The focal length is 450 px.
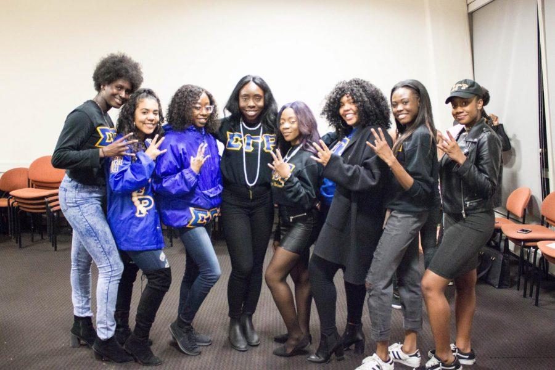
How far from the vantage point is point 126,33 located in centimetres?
582

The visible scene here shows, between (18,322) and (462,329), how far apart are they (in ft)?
9.37

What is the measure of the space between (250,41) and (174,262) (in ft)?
9.72

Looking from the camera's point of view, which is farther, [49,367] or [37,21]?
[37,21]

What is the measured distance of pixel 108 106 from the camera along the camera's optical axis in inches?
98.2

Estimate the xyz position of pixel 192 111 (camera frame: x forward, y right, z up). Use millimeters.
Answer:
(2486, -467, 400)

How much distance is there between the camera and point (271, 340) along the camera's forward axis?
2.80 m

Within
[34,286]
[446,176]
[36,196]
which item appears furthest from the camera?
[36,196]

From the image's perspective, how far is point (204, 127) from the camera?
8.55 feet

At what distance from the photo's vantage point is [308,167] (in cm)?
242

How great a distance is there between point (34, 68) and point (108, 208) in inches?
176

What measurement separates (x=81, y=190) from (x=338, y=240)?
1356mm

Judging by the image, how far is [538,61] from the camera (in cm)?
421

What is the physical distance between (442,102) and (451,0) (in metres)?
1.26

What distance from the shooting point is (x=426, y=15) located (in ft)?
18.7

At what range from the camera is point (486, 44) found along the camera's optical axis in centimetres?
527

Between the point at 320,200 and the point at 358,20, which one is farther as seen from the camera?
the point at 358,20

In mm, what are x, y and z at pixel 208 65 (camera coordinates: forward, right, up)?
(5812, -879, 1526)

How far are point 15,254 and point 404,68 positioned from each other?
4997mm

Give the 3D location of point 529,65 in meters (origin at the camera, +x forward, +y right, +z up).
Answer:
(4.36, 2.42, 1.15)

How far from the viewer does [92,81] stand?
581 centimetres

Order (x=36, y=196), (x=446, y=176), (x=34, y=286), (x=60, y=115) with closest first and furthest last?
(x=446, y=176), (x=34, y=286), (x=36, y=196), (x=60, y=115)

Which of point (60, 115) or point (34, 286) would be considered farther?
point (60, 115)
